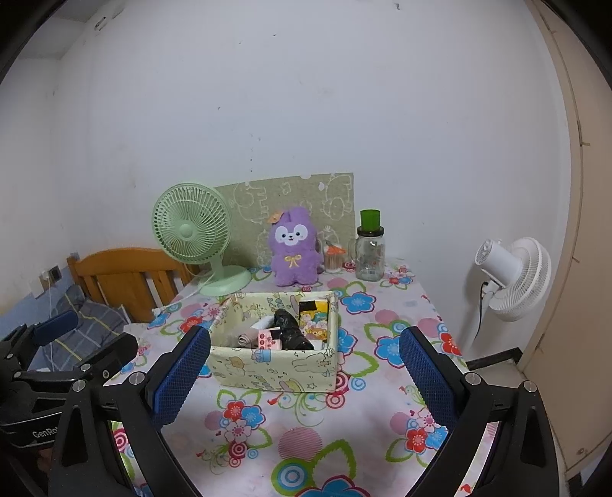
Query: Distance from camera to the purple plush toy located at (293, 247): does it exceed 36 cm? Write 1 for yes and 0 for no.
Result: 1
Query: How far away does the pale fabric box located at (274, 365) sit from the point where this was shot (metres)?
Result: Roughly 0.296 m
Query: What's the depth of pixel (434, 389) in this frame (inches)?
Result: Roughly 2.8 in
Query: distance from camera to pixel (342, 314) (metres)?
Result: Roughly 0.503 m
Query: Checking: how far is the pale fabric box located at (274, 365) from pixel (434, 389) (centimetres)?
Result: Roughly 25.9 cm
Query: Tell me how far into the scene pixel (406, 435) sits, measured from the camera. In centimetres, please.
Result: Roughly 23.0 cm
